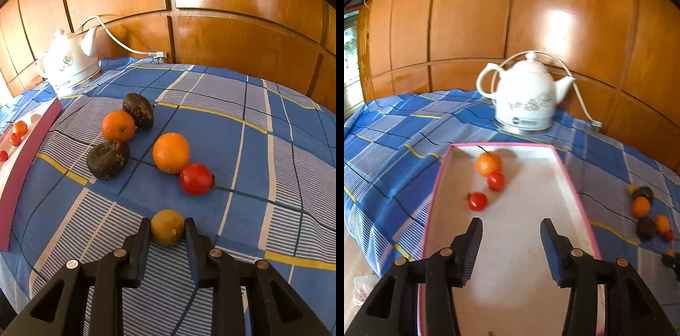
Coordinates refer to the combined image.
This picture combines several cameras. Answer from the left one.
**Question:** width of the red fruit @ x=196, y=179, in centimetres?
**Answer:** roughly 2.8 centimetres

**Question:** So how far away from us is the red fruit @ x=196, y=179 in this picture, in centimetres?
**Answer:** About 12.5 centimetres from the camera.

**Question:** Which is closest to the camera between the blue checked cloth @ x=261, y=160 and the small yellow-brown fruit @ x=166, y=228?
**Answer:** Looks like the small yellow-brown fruit.

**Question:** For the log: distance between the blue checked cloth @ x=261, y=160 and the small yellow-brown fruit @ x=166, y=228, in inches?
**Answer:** They're about 4.9 inches apart.

